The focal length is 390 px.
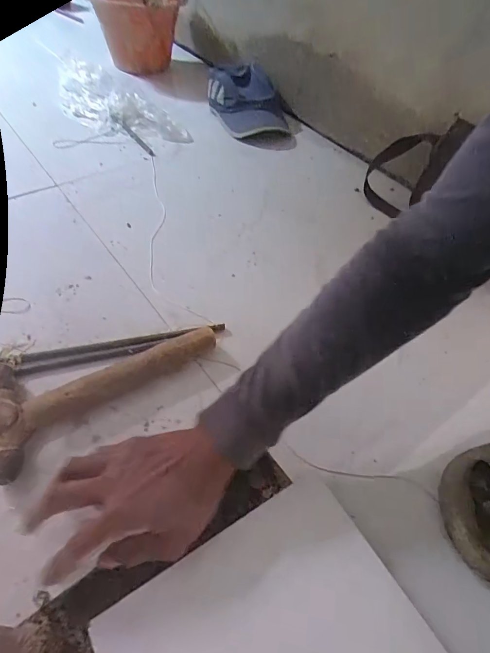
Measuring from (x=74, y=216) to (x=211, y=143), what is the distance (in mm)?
370

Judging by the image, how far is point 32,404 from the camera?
408mm

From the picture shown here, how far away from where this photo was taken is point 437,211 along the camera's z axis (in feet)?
0.891

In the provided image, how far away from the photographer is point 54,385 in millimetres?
463

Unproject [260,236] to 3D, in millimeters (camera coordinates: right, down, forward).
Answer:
(26, -154, 664)

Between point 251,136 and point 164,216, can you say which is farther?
point 251,136

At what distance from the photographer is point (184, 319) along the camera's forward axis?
21.03 inches

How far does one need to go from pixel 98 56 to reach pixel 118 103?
14.17 inches

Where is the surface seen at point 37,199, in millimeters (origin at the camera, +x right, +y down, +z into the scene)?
(-371, -226, 690)

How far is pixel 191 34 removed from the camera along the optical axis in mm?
1139

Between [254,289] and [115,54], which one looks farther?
[115,54]

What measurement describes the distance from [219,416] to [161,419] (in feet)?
0.402

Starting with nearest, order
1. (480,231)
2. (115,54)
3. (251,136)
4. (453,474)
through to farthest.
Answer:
(480,231), (453,474), (251,136), (115,54)

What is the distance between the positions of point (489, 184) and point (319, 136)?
2.454 ft

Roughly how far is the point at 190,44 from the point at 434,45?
0.849 metres

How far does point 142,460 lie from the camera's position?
339mm

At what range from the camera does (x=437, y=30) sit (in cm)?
56.1

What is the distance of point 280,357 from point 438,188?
0.590 ft

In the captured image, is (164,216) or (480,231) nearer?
(480,231)

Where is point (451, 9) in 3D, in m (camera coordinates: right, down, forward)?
(0.278, -0.427, 0.520)

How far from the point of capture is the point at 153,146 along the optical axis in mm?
834

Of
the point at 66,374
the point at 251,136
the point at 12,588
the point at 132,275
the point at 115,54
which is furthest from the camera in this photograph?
the point at 115,54

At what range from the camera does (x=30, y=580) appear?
34.5 cm
